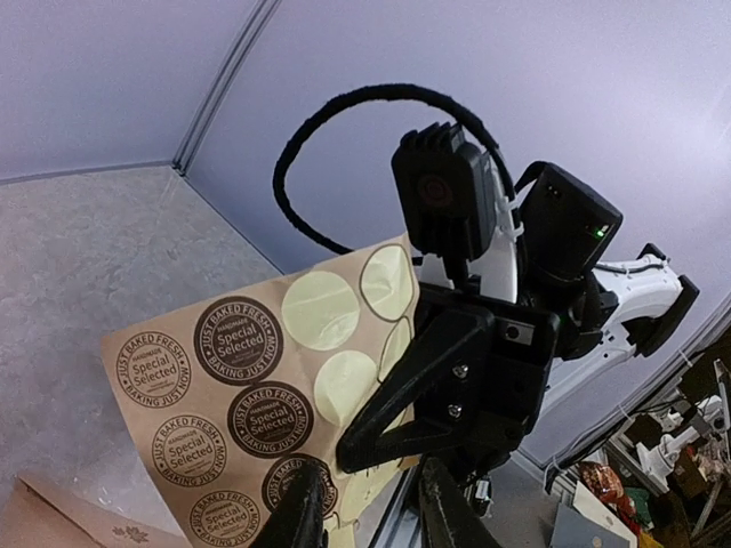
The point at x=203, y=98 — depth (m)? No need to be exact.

0.74

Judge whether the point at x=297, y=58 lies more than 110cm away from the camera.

No.

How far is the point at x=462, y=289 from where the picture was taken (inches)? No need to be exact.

7

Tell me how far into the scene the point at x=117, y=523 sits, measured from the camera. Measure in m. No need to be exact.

0.25

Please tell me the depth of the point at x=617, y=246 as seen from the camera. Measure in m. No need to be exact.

0.57

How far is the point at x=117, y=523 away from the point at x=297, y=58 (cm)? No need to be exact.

76

